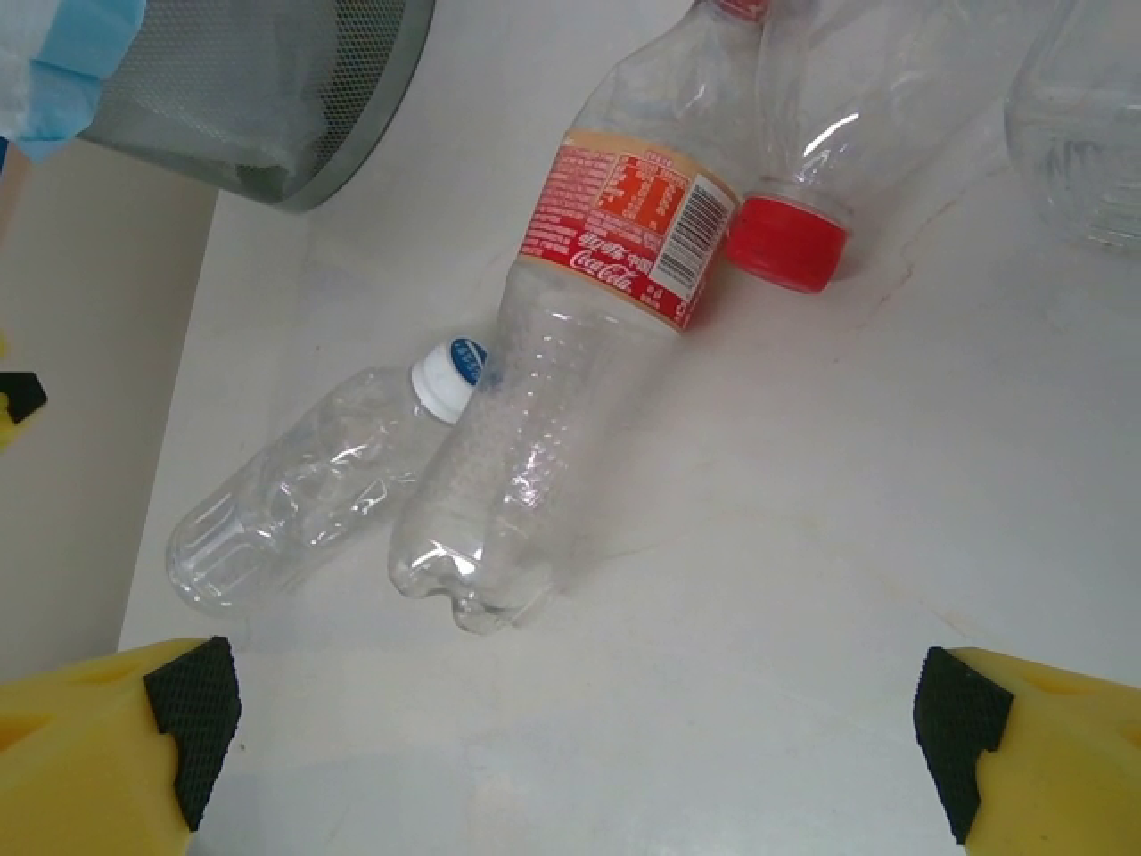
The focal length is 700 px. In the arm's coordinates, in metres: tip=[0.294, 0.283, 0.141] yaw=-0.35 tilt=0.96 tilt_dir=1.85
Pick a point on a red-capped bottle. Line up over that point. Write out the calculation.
Red-capped bottle: pixel (803, 161)
Spot straight below the gripper: (877, 649)
Offset right in the picture ≈ 0.004 m
Offset up in the picture ≈ 0.130 m
Picture right, in the arm's axes = (cos(yaw), sin(yaw)) = (cos(-0.35), sin(-0.35)) = (0.939, -0.343)
Picture up, in the arm's axes = (-sin(yaw), cos(yaw)) = (0.343, 0.939)
Move = offset right × picture right + offset up × picture up = 0.004 × (0.939, -0.343) + 0.130 × (0.343, 0.939) = (0.048, 0.121) m
Target = tip + move = (0.294, 0.283) + (0.048, 0.121) = (0.342, 0.404) m
Distance to move = √(0.048² + 0.121²) = 0.130 m
Lined up before the move (within 0.02 m)? 0.130 ≥ 0.02, so no
